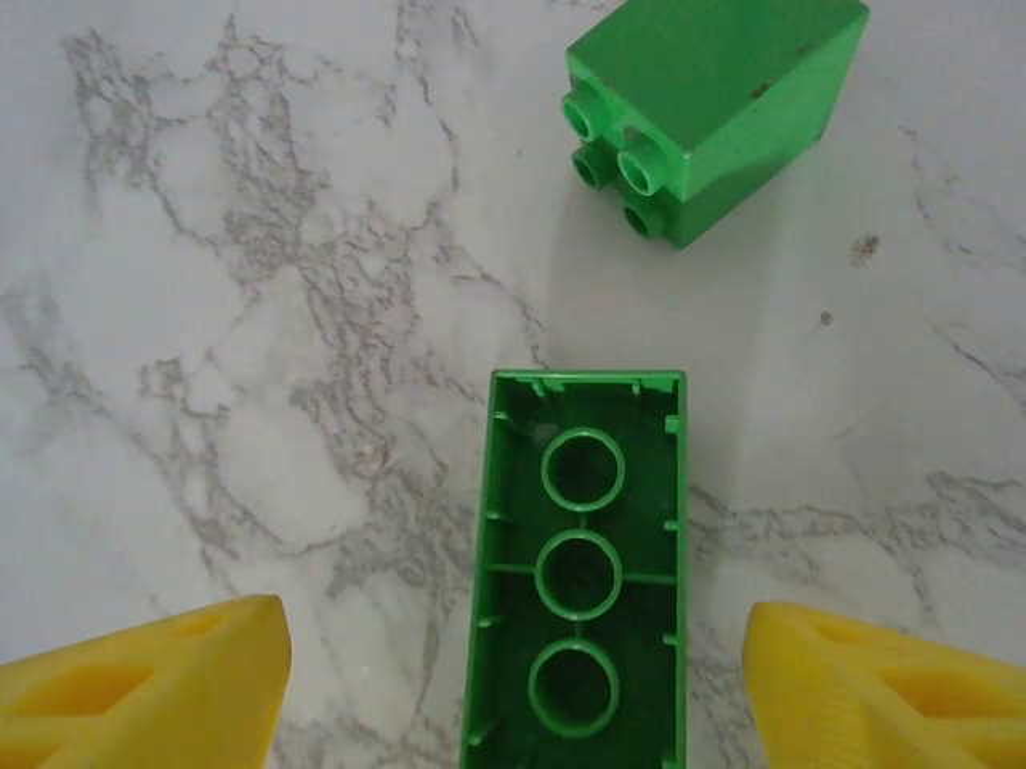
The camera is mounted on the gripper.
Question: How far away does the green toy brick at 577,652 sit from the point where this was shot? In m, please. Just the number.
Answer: 0.095

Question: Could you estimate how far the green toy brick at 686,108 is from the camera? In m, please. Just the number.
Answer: 0.101

